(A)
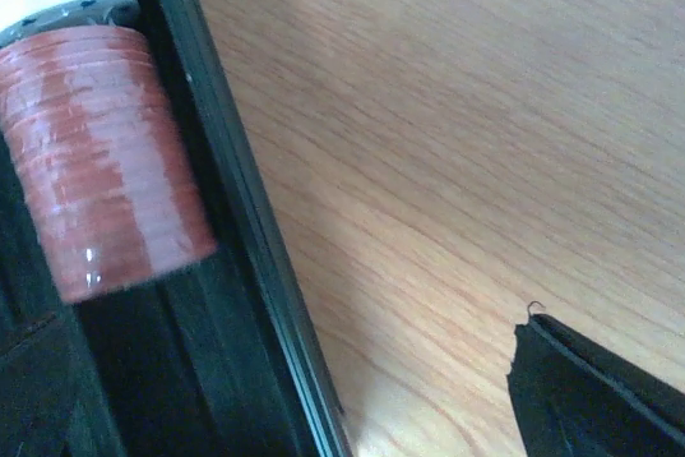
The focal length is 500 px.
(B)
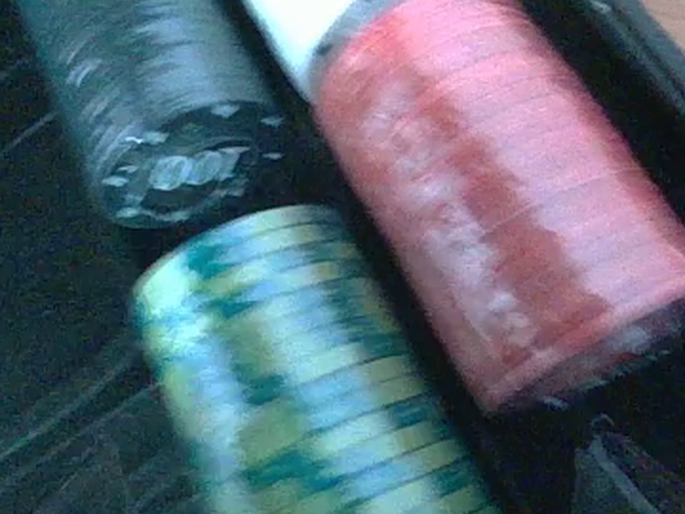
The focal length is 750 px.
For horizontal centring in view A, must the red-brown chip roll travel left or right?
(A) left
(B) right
(B)
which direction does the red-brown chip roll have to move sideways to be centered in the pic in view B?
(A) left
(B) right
(A)
